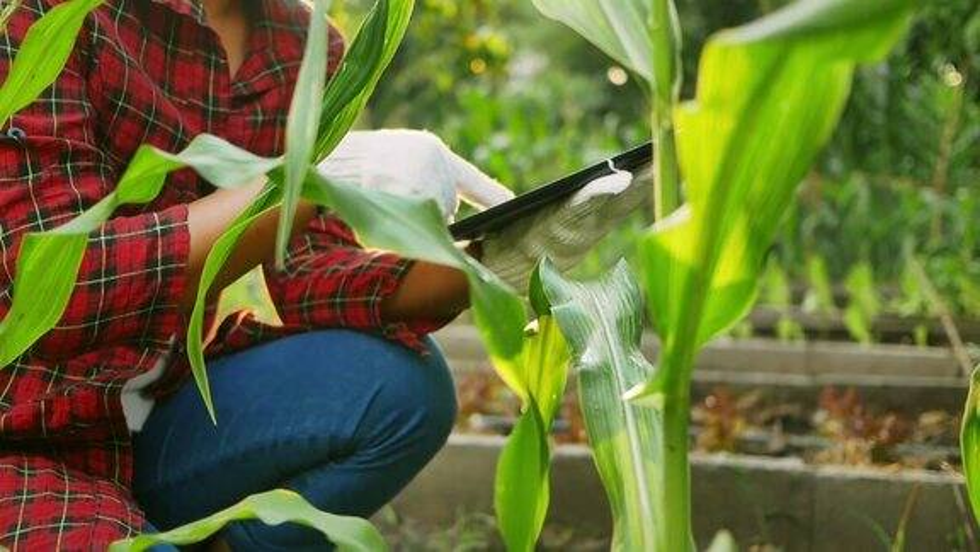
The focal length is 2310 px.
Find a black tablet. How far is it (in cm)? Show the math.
Location: (546, 195)
Opposite edges: (453, 235), (652, 149)
Span in the image = √((652 − 453)² + (235 − 149)²) = 217 px
Real span ≈ 20.3 cm
Depth = focal length × real span / span in the image = 2310 × 20.3 / 217 = 216.1 cm
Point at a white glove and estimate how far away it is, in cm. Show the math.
Location: (412, 169)
Opposite edges: (334, 150), (512, 193)
Span in the image = √((512 − 334)² + (193 − 150)²) = 183 px
Real span ≈ 17.8 cm
Depth = focal length × real span / span in the image = 2310 × 17.8 / 183 = 224.7 cm
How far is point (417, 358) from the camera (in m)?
2.442
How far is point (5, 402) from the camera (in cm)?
220.2
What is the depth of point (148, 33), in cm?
237.3
